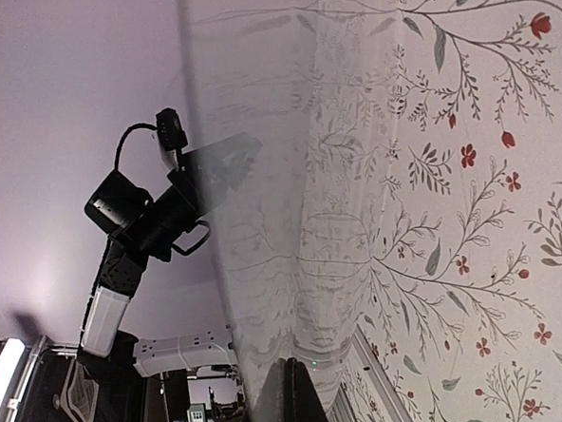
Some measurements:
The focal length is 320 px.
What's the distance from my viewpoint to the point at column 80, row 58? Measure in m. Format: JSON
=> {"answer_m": 0.481}
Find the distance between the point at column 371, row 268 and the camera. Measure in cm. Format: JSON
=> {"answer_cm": 36.0}
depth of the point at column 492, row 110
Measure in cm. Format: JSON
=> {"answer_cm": 17.3}
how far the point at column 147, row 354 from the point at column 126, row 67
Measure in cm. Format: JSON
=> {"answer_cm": 53.3}
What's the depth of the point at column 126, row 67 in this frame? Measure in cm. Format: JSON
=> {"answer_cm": 51.1}
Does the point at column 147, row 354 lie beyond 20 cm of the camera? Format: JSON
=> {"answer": true}
